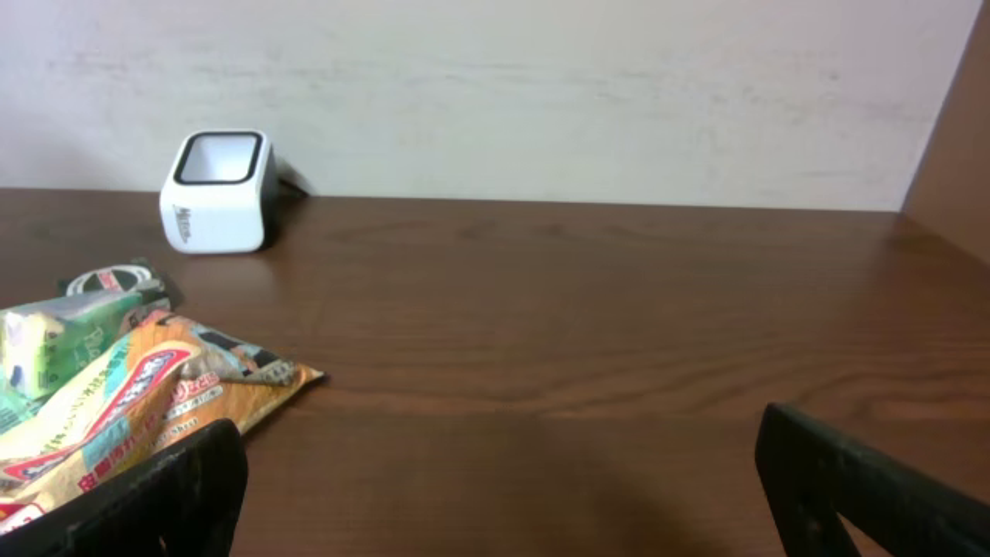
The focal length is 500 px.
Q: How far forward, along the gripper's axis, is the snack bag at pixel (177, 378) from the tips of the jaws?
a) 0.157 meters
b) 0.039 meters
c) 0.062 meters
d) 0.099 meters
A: a) 0.157 meters
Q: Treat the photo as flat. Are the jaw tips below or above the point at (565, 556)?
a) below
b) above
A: b) above
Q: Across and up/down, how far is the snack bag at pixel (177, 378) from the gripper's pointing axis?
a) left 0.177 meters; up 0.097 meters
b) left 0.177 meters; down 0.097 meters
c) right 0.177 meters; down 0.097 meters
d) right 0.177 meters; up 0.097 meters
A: b) left 0.177 meters; down 0.097 meters
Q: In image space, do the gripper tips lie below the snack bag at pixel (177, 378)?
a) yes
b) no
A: a) yes
